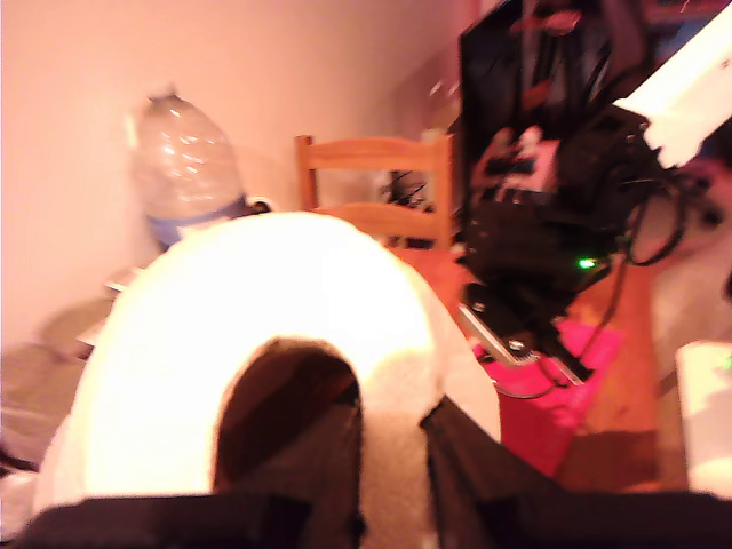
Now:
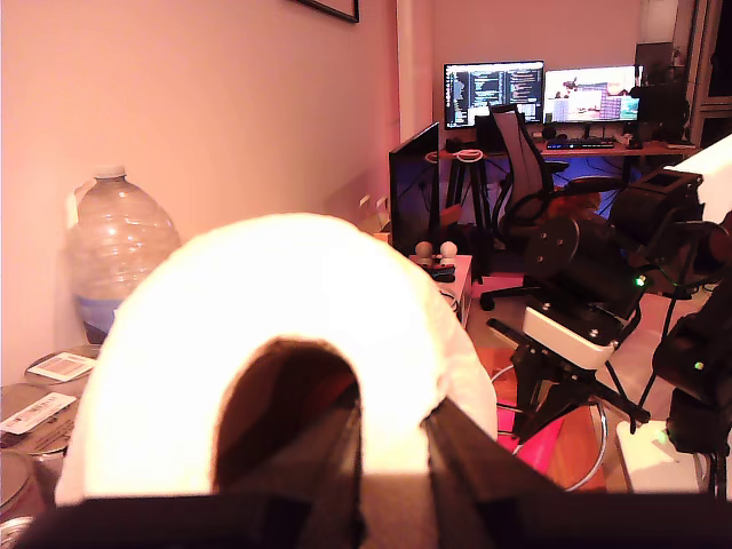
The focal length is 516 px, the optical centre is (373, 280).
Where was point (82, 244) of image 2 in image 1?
[144, 165]
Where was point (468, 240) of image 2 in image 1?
[554, 125]
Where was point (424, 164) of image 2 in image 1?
[506, 38]
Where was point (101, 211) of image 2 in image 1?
[157, 131]
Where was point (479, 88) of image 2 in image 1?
out of view
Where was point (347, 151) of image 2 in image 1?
[416, 33]
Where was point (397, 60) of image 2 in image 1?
out of view
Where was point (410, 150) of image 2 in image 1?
[488, 25]
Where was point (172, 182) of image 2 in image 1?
[227, 90]
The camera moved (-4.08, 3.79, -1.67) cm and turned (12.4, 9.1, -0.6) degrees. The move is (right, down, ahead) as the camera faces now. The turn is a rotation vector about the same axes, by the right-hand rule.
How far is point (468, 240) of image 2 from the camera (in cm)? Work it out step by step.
In image 1: (554, 125)
Lens distortion: small
Without the rotation = (554, 125) rotated by (-12.4, -9.1, 0.6) degrees = (462, 246)
Disparity in x = 462 - 468 = -6 px, too small to triangulate
Depth by eye ≈ 321.8 cm
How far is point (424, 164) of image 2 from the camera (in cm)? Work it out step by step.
In image 1: (506, 38)
Lens distortion: small
Without the rotation = (506, 38) rotated by (-12.4, -9.1, 0.6) degrees = (417, 169)
Disparity in x = 417 - 424 = -7 px, too small to triangulate
Depth by eye ≈ 239.1 cm
